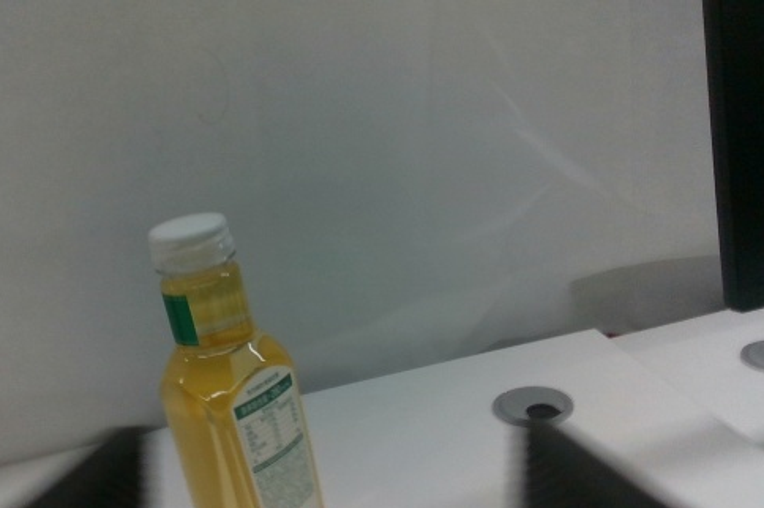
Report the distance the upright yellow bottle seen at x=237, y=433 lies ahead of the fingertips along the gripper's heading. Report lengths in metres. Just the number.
0.199

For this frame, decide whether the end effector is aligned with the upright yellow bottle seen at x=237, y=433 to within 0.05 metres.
No

